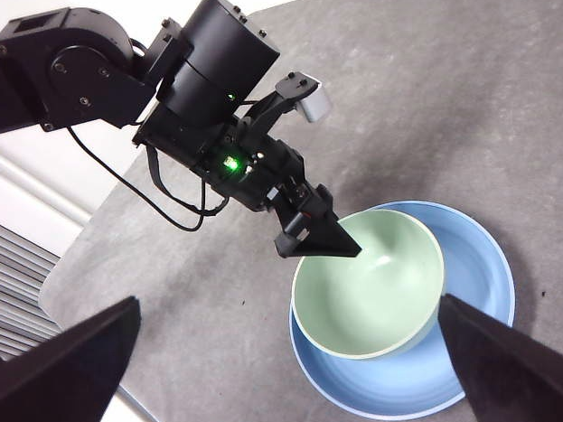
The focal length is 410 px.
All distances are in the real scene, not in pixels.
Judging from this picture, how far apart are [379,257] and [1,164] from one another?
1.24 meters

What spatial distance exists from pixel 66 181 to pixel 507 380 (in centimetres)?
145.7

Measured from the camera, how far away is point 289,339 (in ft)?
1.36

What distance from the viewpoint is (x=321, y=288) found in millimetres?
388

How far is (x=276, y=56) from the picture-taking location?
0.26 metres

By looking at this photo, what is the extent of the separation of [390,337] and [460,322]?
263 mm

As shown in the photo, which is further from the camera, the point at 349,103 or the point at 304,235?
the point at 349,103

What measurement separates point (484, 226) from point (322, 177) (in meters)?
0.21

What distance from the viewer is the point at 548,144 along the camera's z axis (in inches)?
14.97

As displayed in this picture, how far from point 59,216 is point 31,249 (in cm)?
13.6

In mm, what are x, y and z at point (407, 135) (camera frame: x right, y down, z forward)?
(150, -90, 484)

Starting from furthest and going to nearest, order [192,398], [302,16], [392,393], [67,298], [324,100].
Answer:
[302,16] → [67,298] → [192,398] → [392,393] → [324,100]

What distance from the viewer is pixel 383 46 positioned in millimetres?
611

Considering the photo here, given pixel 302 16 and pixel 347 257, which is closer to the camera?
pixel 347 257

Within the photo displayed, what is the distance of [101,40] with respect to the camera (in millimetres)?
246

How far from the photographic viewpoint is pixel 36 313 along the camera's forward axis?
138.9 cm

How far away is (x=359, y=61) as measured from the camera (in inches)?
24.54

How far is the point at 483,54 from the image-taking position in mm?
491

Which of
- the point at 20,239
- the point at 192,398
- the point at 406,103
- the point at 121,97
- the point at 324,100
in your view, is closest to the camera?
the point at 121,97

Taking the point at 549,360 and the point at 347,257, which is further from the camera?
the point at 347,257

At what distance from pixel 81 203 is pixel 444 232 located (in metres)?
1.31

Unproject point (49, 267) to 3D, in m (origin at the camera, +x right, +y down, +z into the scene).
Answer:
(-0.781, 0.192, 1.394)

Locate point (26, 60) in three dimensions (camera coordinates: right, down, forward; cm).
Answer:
(-15.0, -8.9, 24.3)
